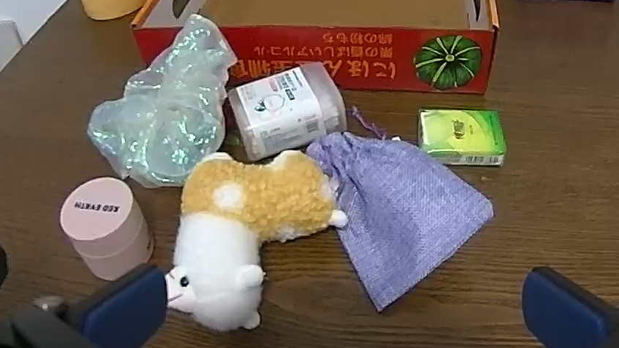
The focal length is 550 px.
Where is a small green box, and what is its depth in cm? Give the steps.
Position in the image: (457, 136)
Edge pixels: (418, 137), (504, 137)
Apparent size = 504 − 418 = 86 px
True size ≈ 6.7 cm
Distance from the camera = focal length × true size / apparent size = 550 × 6.7 / 86 = 42.8 cm
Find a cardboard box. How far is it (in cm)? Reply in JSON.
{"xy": [396, 9], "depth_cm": 60.1}
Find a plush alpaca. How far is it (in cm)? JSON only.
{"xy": [237, 205], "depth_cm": 33.7}
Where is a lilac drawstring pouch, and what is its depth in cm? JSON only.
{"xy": [409, 212], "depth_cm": 34.4}
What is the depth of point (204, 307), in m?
0.303
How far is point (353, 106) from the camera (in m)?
0.481
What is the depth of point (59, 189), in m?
0.425
